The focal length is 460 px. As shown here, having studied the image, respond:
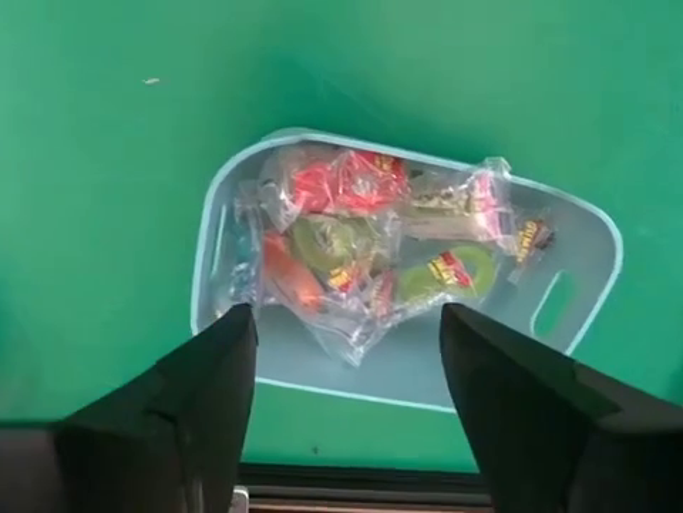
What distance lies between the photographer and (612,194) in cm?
23.3

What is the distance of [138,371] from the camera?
10.32 inches

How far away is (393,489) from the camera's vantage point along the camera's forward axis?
31.3 centimetres

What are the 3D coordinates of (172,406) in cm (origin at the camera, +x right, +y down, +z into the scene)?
(-2.3, 2.0, 6.0)

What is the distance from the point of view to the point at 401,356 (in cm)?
22.6

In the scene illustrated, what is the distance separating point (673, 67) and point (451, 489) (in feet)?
0.891

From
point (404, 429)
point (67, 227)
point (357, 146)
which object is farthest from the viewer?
point (404, 429)

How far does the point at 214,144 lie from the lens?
20.6 cm

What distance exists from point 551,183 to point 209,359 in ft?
0.660

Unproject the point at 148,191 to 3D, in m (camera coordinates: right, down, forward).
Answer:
(-0.092, -0.031, 0.213)

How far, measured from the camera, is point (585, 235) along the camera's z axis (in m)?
0.186

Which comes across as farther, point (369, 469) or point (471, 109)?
point (369, 469)

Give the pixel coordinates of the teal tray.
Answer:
[575,342]

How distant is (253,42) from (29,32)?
9.2cm

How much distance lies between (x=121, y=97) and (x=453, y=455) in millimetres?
288

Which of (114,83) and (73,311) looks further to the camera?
(73,311)

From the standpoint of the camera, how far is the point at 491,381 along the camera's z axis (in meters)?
0.085

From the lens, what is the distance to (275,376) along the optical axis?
0.196 m
